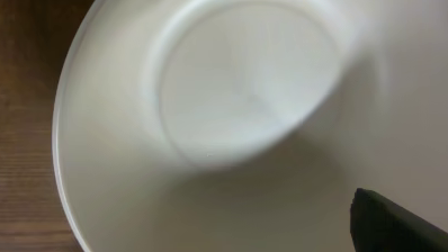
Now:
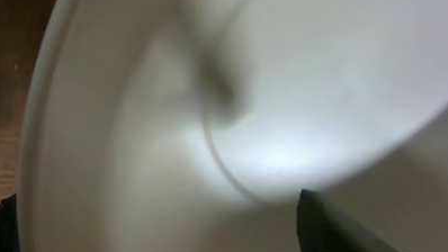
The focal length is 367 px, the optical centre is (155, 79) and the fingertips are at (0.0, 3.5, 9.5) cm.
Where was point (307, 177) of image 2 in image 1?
[231, 152]
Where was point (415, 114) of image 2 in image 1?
[300, 108]
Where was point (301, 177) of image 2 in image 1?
[226, 152]
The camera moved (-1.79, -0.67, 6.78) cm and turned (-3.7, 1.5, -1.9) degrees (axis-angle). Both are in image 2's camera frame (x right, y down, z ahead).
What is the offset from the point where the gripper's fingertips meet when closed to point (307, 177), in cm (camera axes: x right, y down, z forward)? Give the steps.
Match in image 1: (231, 152)
Lens distortion: small
Without the rotation = (231, 152) rotated by (3.7, -1.5, 1.9) degrees = (218, 130)
Disparity in x = 218 - 307 = -89 px
Pixels from centre = 218 - 155 = 63 px
Depth = (focal length * move right - pixels from centre * move ahead) / disparity = (367 * (-1.79) - 63 * 6.78) / (-89) = (-656.93 - 427.14) / (-89) = -1084.07 / (-89) = 12.2 cm
Right of the camera = (x - centre x) * depth / focal length = (307 - 155) * 12.2 / 367 = 5.1 cm
Down from the camera = (y - centre y) * depth / focal length = (177 - 79) * 12.2 / 367 = 3.3 cm
From the fingertips = (right, down, depth) - fingertips = (5.1, 3.3, 12.2) - (0.0, 3.5, 9.5) = (5.1, -0.2, 2.7) cm
Between the fingers? no
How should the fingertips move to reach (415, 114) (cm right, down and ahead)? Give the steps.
Match in image 1: (300, 108)
Lens distortion: small
Without the rotation = (300, 108) rotated by (3.7, -1.5, 1.9) degrees = (288, 89)
Disparity in x = 288 - 415 = -127 px
Pixels from centre = 288 - 155 = 133 px
Depth = (focal length * move right - pixels from centre * move ahead) / disparity = (367 * (-1.79) - 133 * 6.78) / (-127) = (-656.93 - 901.74) / (-127) = -1558.67 / (-127) = 12.3 cm
Right of the camera ≈ 8.9 cm
Down from the camera ≈ 1.2 cm
From the fingertips = (right, down, depth) - fingertips = (8.9, 1.2, 12.3) - (0.0, 3.5, 9.5) = (8.9, -2.3, 2.8) cm
Between the fingers? no
